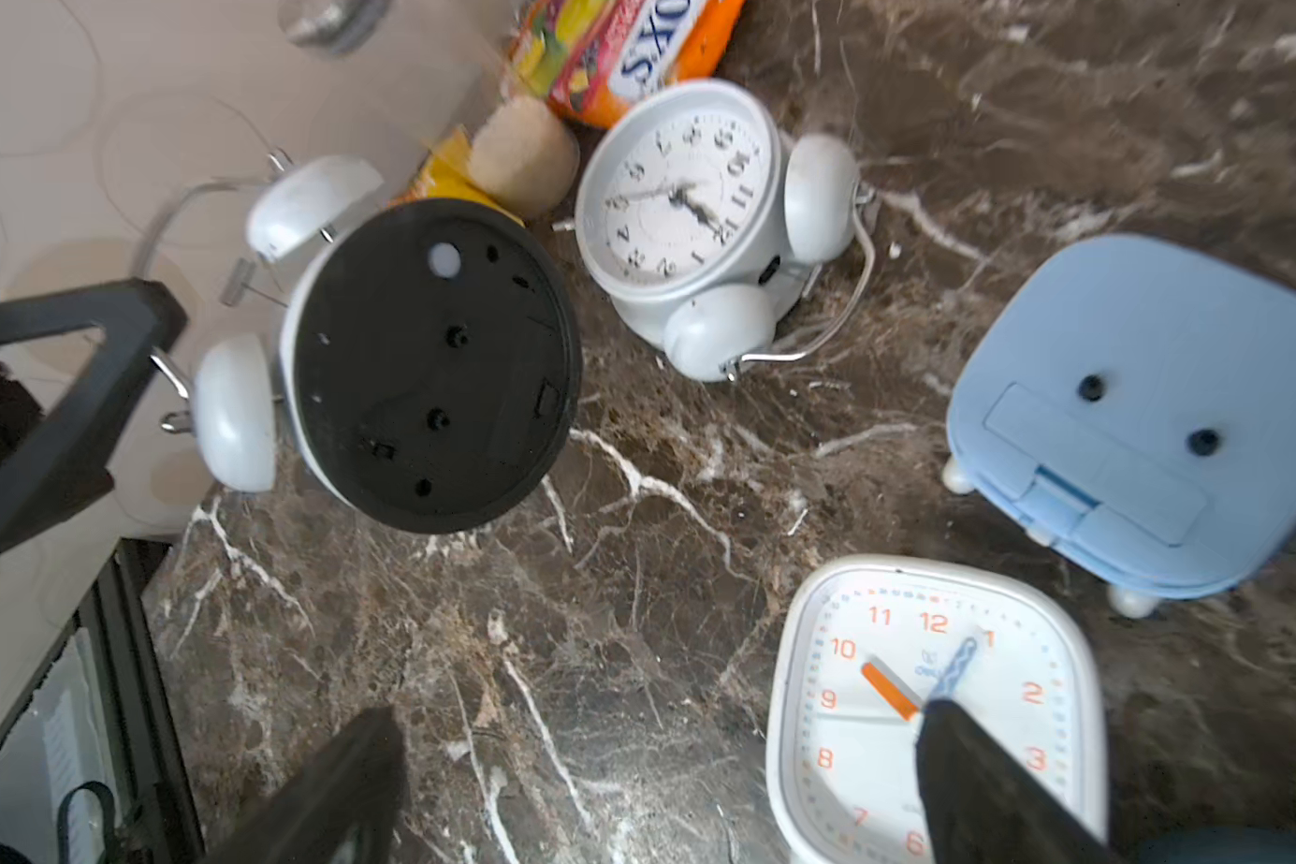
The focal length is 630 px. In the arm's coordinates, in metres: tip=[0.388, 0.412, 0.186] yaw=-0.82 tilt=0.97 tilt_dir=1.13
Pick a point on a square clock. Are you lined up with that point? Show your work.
Square clock: pixel (858, 728)
Where the gripper would land, going straight down: (856, 704)
Error right in the picture ≈ 0.000 m
Error up in the picture ≈ -0.006 m
Picture right, in the arm's axes = (cos(yaw), sin(yaw)) = (cos(-0.82), sin(-0.82)) = (0.682, -0.731)
Picture up, in the arm's axes = (-sin(yaw), cos(yaw)) = (0.731, 0.682)
Move = error right × picture right + error up × picture up = 0.000 × (0.682, -0.731) + (-0.006) × (0.731, 0.682) = (-0.004, -0.004) m
New position = tip + move = (0.388, 0.412) + (-0.004, -0.004) = (0.384, 0.408) m
Distance to move = √((-0.004)² + (-0.004)²) = 0.006 m
Lined up (within 0.02 m)? 0.006 < 0.02, so yes
